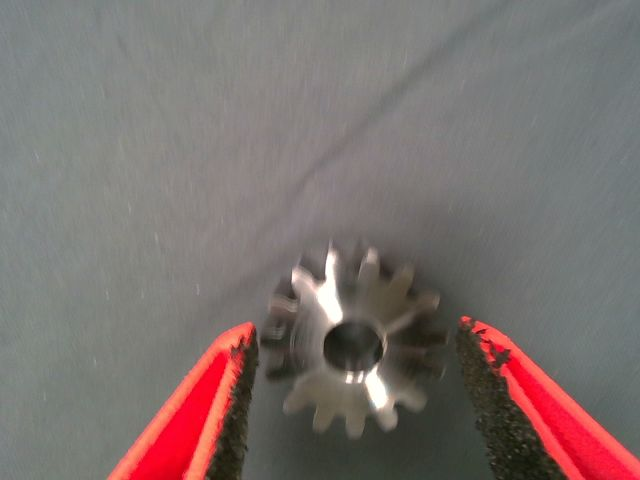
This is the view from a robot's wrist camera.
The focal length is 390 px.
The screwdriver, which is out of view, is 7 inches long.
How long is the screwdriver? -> The screwdriver is 7 inches long.
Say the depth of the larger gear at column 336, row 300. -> 10.6 centimetres.
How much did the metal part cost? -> Can't tell from the photo.
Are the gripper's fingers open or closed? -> The gripper's fingers are open.
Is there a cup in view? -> No, there isn't.
